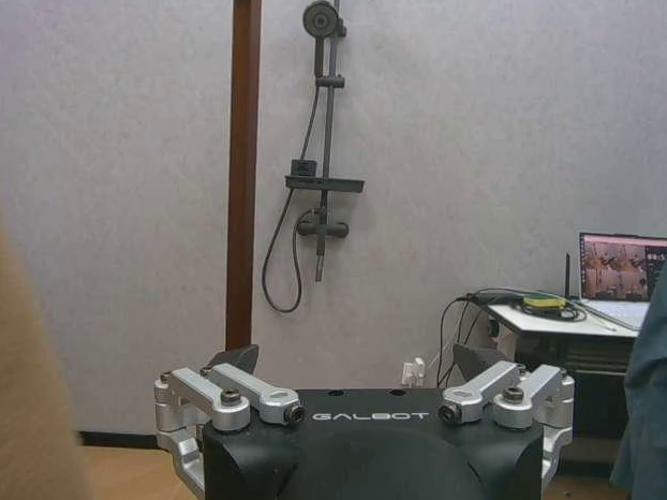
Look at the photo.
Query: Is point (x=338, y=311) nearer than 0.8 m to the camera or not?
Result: nope
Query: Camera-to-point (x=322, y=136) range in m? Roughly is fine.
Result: approx. 1.6 m
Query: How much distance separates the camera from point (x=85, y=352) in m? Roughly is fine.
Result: approx. 1.7 m
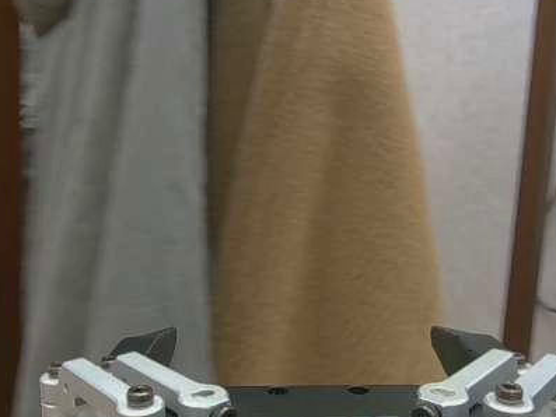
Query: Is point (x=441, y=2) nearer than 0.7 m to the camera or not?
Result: nope
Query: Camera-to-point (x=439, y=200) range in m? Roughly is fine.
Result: approx. 1.7 m
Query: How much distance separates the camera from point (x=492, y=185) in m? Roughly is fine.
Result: approx. 1.6 m
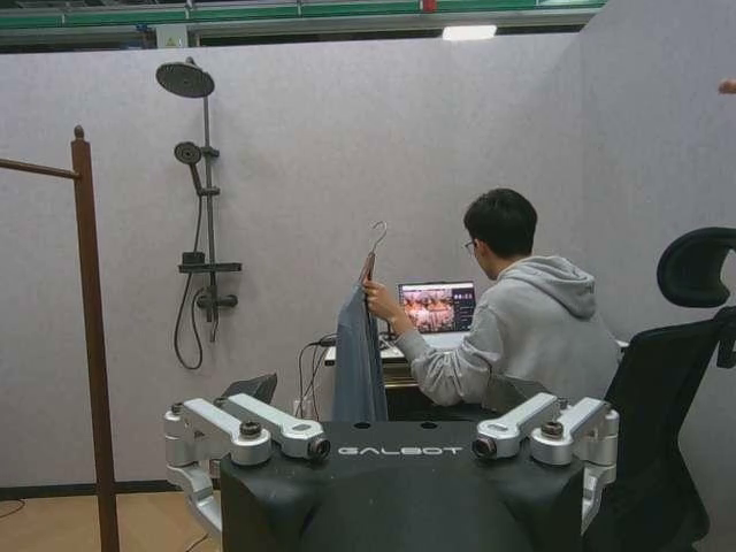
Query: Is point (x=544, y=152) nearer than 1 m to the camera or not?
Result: nope
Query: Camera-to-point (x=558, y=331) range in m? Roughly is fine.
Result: approx. 1.1 m
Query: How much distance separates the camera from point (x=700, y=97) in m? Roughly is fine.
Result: approx. 1.4 m
